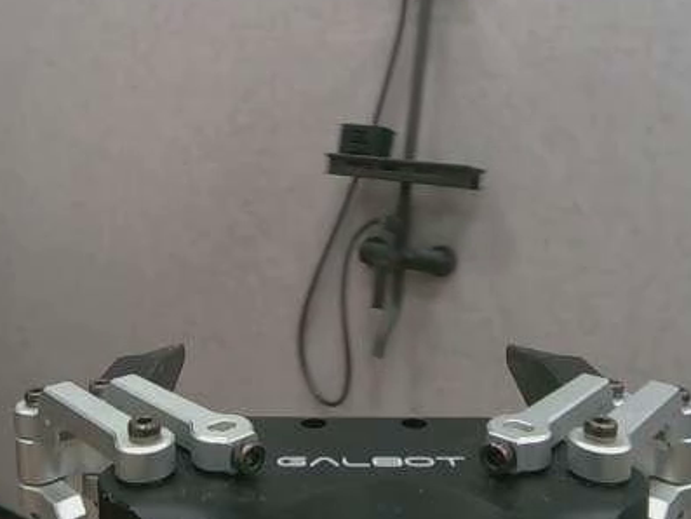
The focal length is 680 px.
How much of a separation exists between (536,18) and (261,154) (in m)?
0.638

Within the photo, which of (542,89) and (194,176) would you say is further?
(194,176)

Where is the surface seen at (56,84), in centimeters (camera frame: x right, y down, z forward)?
(-77.9, -47.2, 176.6)

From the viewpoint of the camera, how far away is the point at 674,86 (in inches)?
45.27

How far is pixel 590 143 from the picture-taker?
1.213 m

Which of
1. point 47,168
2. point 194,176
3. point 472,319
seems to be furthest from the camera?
point 47,168

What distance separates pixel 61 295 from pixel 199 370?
0.487 m

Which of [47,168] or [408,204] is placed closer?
[408,204]

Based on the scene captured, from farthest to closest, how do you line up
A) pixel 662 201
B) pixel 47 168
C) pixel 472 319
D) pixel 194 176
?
pixel 47 168 → pixel 194 176 → pixel 472 319 → pixel 662 201

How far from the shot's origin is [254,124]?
1.505m

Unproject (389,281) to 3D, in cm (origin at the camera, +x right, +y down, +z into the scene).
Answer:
(8.3, 4.0, 134.3)

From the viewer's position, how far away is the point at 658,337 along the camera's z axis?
1.195 meters

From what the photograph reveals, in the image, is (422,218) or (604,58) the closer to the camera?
(604,58)

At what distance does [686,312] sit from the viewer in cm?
117.3

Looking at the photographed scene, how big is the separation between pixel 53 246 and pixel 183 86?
0.599m

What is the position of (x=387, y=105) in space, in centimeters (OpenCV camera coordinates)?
(8.4, -31.4, 136.6)

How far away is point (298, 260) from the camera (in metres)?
1.483

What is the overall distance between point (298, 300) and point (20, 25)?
114.4 cm

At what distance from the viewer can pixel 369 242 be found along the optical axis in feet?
4.447

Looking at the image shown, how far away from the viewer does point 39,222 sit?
1.828 meters

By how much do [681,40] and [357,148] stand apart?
58.1cm

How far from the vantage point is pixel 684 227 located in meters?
1.162

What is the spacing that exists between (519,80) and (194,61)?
0.760 meters
